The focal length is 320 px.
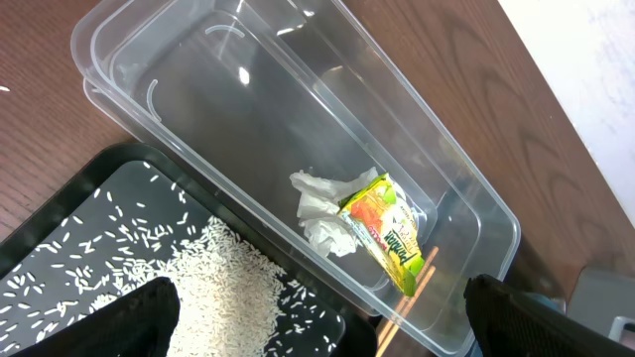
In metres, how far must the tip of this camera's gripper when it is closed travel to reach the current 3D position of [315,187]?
0.18

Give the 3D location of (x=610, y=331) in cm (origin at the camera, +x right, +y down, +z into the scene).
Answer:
(41.0, 21.6, 45.2)

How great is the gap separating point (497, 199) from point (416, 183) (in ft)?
0.30

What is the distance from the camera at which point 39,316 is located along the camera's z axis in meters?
0.21

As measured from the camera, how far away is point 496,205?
27.1cm

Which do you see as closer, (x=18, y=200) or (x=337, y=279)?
(x=18, y=200)

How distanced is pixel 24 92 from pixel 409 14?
1.164 feet

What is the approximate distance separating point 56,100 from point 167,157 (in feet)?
0.26

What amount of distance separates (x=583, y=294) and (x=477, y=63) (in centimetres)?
40.3

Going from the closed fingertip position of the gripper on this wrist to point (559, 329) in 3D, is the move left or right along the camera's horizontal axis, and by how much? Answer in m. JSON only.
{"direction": "right", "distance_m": 0.047}

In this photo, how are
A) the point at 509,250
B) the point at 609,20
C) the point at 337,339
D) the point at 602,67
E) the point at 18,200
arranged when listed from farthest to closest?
1. the point at 602,67
2. the point at 609,20
3. the point at 337,339
4. the point at 509,250
5. the point at 18,200

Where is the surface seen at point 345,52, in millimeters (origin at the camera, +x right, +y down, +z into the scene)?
(18, -91, 230)

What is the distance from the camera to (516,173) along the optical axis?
0.44m

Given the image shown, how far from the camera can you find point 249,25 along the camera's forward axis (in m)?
0.27

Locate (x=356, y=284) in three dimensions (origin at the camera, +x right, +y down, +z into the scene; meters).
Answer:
(0.031, 0.090, 0.277)

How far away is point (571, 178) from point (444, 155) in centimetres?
39.1

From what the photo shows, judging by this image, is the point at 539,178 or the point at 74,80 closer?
the point at 74,80

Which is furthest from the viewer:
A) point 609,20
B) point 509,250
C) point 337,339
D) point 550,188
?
point 550,188

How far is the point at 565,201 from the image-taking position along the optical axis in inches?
19.72

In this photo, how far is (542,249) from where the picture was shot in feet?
1.55

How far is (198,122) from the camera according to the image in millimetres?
255

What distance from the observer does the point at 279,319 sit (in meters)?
0.28

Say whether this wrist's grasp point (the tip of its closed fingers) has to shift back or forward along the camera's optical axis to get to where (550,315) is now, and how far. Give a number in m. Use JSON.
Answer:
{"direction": "back", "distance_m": 0.028}

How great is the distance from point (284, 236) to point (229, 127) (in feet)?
0.33

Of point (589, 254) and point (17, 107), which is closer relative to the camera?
point (17, 107)

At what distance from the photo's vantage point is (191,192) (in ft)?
0.83

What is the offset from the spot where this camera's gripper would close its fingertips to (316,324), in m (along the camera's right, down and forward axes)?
(-0.003, 0.103, 0.206)
